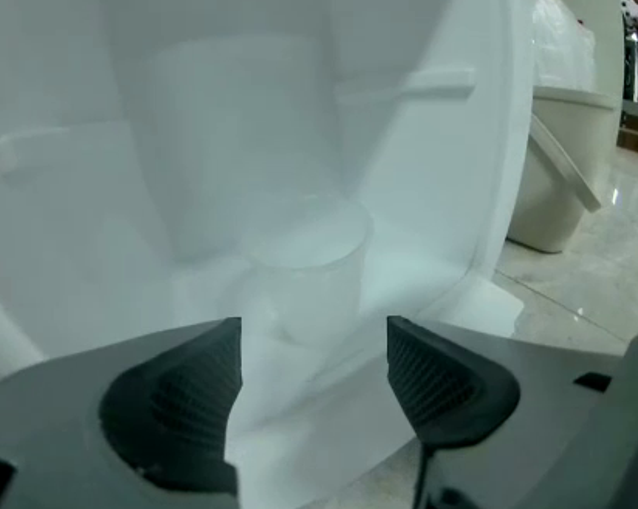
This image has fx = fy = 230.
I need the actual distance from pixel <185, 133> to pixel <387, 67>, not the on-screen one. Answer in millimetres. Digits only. 174
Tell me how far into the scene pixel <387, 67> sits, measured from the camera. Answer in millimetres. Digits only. 143
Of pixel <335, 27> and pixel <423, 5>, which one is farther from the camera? pixel <335, 27>
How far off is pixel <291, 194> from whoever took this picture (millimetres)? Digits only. 236
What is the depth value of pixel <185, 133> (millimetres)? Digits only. 156
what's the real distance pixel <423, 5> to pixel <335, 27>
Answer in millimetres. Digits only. 96
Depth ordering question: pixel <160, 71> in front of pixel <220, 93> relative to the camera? yes
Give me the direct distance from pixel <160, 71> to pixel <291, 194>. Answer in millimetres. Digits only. 164
